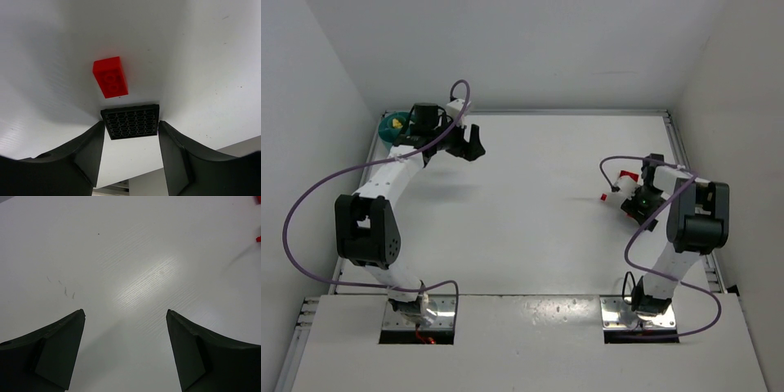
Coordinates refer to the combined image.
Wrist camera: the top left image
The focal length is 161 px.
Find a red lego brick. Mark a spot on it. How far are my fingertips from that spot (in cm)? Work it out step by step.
Where the fingertips would meet: pixel (130, 123), depth: about 14.9 cm
Red lego brick: pixel (109, 76), depth: about 9.3 cm
Ahead = object depth - fingertip depth = 9.3 - 14.9 = -5.6 cm
Right of the fingertips: about -1.1 cm
Down from the fingertips: about -3.5 cm
Straight-line distance = sqrt(ahead^2 + right^2 + down^2) = sqrt((-5.6)^2 + (-1.1)^2 + (-3.5)^2) = 6.7 cm
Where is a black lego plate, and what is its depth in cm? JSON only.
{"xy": [130, 121], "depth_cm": 13.9}
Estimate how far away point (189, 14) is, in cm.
7.7
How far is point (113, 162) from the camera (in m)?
0.226
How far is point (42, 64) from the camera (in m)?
0.092
